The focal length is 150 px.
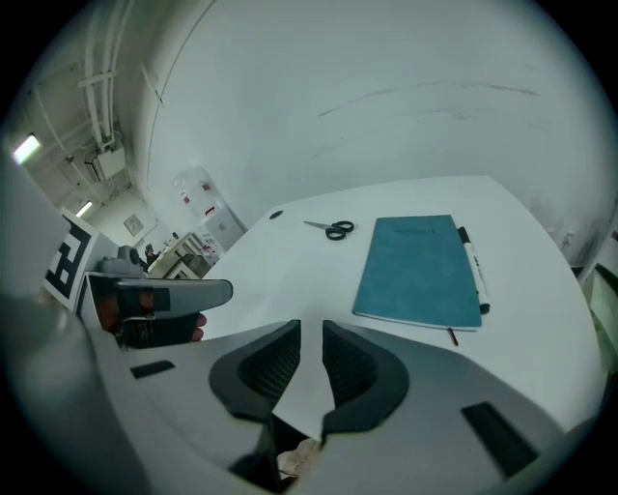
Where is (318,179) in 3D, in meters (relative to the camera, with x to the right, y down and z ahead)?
(0.044, -0.365, 0.735)

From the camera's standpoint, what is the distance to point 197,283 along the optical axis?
10.5cm

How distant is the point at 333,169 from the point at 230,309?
2.321 ft

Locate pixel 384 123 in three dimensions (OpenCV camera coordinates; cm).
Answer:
(29.6, -49.3, 43.6)

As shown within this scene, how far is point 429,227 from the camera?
8.40 inches

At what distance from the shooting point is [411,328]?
0.132m

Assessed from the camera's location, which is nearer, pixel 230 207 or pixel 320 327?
pixel 320 327

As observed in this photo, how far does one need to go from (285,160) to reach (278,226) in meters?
0.472

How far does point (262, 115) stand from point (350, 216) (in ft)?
2.421

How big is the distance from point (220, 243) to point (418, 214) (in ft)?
4.641

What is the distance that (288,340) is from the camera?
9.1 cm

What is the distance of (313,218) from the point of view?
43.6 centimetres

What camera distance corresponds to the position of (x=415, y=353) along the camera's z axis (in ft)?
0.180

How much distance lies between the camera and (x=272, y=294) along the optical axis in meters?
0.263

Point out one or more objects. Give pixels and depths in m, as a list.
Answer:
- notebook [421,269]: 0.169 m

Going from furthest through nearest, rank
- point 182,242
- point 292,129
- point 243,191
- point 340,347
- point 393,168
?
point 182,242 → point 243,191 → point 292,129 → point 393,168 → point 340,347

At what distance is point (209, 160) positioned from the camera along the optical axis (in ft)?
3.093

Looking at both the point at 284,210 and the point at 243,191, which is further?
the point at 243,191
